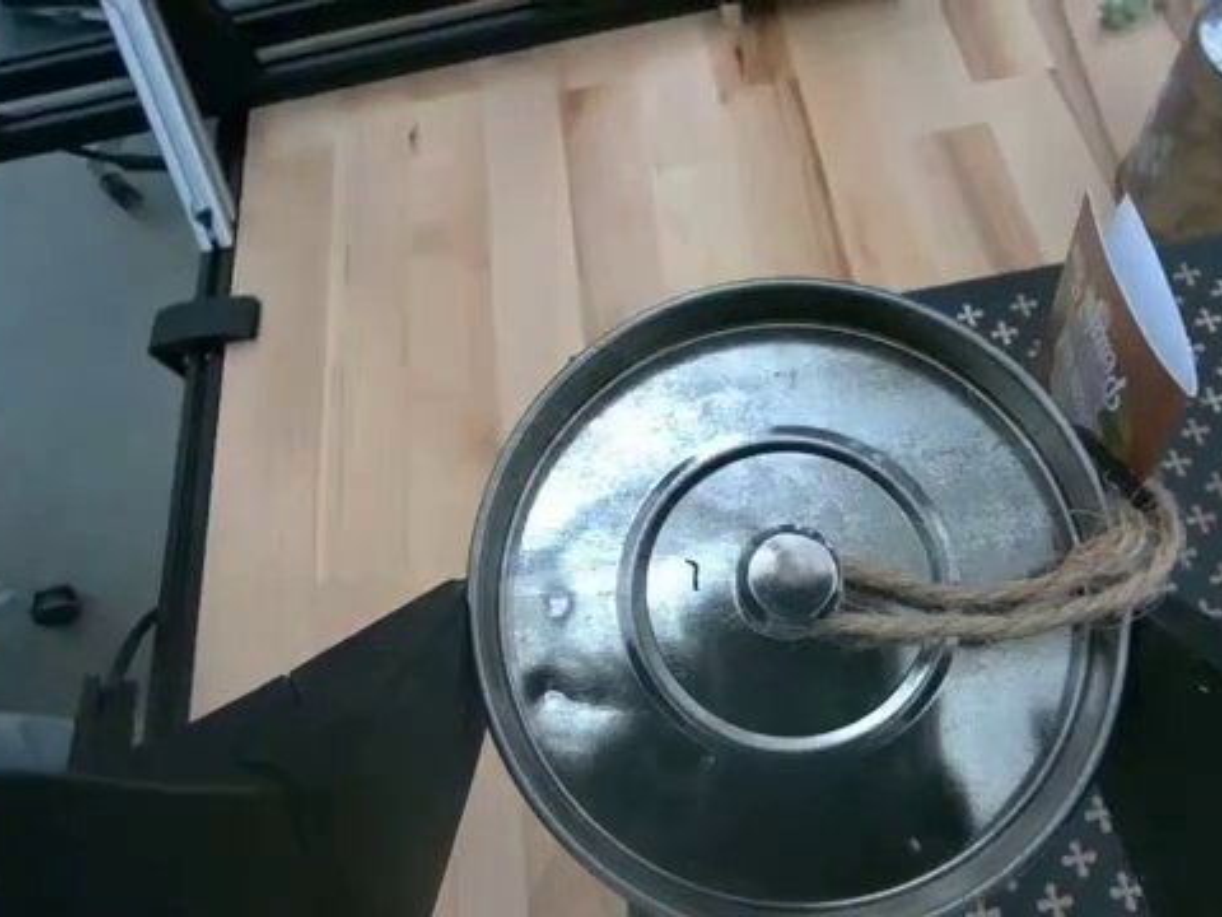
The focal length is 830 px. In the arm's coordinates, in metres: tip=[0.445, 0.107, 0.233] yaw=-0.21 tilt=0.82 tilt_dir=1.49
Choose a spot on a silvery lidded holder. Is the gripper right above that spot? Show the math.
Silvery lidded holder: pixel (800, 587)
Where the gripper would land: (771, 603)
Offset right in the picture ≈ 0.005 m
Offset up in the picture ≈ -0.002 m
Picture right, in the arm's axes = (cos(yaw), sin(yaw)) = (cos(-0.21), sin(-0.21)) = (0.978, -0.208)
Picture up, in the arm's axes = (-sin(yaw), cos(yaw)) = (0.208, 0.978)
Move = offset right × picture right + offset up × picture up = 0.005 × (0.978, -0.208) + (-0.002) × (0.208, 0.978) = (0.004, -0.003) m
Target = tip + move = (0.445, 0.107) + (0.004, -0.003) = (0.449, 0.104) m
Length of the move = √(0.004² + (-0.003)²) = 0.005 m
Lined up (within 0.02 m)? 0.005 < 0.02, so yes
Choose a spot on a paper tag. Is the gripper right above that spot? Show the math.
Paper tag: pixel (1118, 345)
Where the gripper would land: (771, 603)
Offset right in the picture ≈ 0.043 m
Offset up in the picture ≈ 0.024 m
Picture right, in the arm's axes = (cos(yaw), sin(yaw)) = (cos(-0.21), sin(-0.21)) = (0.978, -0.208)
Picture up, in the arm's axes = (-sin(yaw), cos(yaw)) = (0.208, 0.978)
Move = offset right × picture right + offset up × picture up = 0.043 × (0.978, -0.208) + 0.024 × (0.208, 0.978) = (0.047, 0.015) m
Target = tip + move = (0.445, 0.107) + (0.047, 0.015) = (0.492, 0.122) m
Length of the move = √(0.047² + 0.015²) = 0.049 m
Lined up (within 0.02 m)? 0.049 ≥ 0.02, so no
